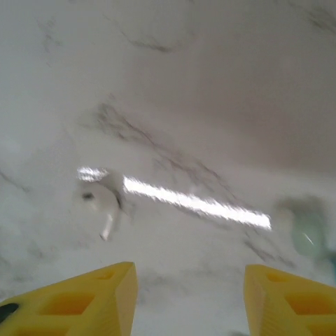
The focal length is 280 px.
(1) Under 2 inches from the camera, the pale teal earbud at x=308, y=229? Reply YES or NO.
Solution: NO
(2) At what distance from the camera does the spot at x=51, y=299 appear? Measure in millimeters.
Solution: 70
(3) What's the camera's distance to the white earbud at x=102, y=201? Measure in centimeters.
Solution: 14.1
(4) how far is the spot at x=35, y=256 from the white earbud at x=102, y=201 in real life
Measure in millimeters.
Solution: 73
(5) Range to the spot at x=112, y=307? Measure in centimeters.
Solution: 6.9
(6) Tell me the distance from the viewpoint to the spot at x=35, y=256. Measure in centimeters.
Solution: 17.8
